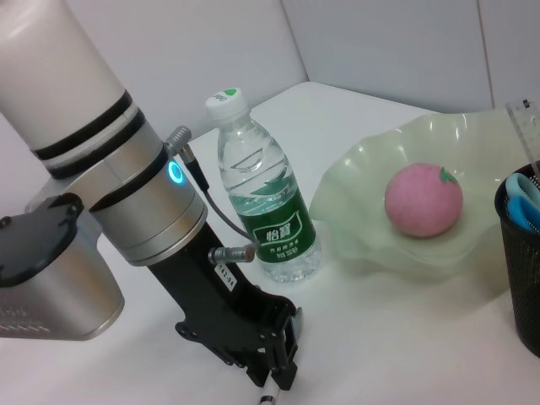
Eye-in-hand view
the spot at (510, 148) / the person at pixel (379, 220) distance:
not in the image
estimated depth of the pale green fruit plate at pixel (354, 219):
18.5in
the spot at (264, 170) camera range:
16.0in
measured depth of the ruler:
11.8in
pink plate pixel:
pink plate not visible
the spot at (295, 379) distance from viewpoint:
14.6in
